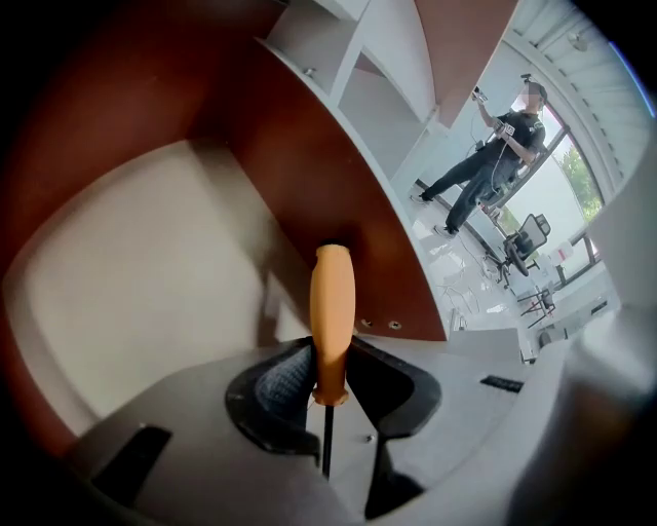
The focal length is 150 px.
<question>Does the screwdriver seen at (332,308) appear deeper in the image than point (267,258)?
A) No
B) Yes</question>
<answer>A</answer>
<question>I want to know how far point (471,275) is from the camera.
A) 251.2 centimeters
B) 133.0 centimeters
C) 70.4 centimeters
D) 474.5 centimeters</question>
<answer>B</answer>
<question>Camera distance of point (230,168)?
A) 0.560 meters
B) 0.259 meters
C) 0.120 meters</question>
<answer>C</answer>
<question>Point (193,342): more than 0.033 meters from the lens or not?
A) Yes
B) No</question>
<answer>A</answer>
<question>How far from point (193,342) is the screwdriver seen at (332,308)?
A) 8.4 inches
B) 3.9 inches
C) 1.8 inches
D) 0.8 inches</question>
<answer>B</answer>
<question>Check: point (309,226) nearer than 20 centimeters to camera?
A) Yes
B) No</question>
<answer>A</answer>
